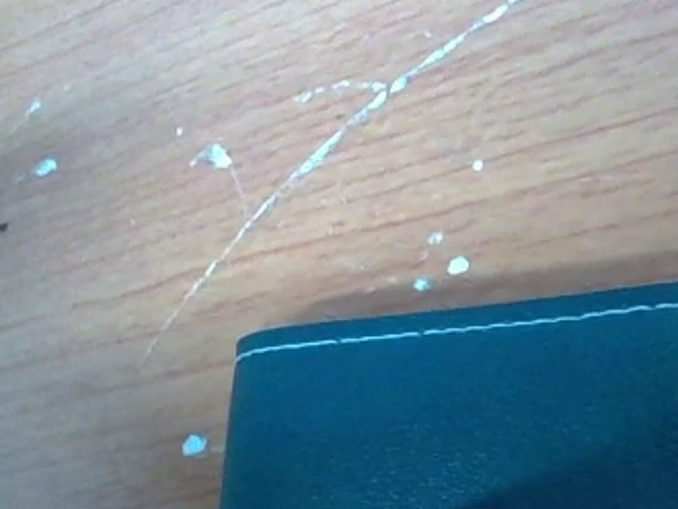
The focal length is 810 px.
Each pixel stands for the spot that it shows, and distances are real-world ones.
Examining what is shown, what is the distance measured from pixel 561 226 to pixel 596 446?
0.125ft

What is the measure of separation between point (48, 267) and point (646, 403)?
128 millimetres

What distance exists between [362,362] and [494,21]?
65mm

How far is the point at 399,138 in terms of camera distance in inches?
5.51

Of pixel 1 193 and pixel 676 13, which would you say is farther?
pixel 1 193

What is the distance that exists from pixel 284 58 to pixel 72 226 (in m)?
0.057

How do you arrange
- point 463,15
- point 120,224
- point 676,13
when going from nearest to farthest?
point 676,13 → point 463,15 → point 120,224

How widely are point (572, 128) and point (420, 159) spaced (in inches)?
1.02

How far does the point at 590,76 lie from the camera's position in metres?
0.125

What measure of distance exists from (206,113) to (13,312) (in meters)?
0.059

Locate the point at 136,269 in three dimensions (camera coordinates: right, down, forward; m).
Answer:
(-0.039, 0.003, 0.161)

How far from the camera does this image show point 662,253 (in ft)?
0.361

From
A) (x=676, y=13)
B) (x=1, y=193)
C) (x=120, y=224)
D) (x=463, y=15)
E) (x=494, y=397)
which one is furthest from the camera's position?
(x=1, y=193)

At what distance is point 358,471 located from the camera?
0.348ft

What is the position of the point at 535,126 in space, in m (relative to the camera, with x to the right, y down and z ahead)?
(0.031, -0.020, 0.127)

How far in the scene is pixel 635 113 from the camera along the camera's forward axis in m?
0.119

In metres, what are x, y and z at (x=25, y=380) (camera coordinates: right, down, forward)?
(-0.063, 0.026, 0.166)

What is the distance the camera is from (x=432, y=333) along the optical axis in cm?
10.9

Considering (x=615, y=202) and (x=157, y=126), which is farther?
(x=157, y=126)

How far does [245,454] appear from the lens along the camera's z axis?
0.115 m

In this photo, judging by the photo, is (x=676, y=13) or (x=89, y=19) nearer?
(x=676, y=13)

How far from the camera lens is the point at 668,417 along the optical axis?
9.0 cm

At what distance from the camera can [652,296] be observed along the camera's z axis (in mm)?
96
